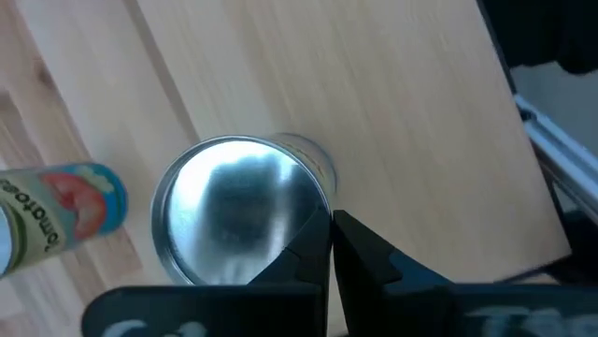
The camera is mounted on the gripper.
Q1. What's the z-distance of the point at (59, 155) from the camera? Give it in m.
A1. 0.263 m

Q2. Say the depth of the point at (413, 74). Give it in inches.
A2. 7.3 in

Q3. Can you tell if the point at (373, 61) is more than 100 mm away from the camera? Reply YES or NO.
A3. YES

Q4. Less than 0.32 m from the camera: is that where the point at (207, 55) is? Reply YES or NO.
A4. YES

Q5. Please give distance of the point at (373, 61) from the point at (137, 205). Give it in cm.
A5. 22.3 cm

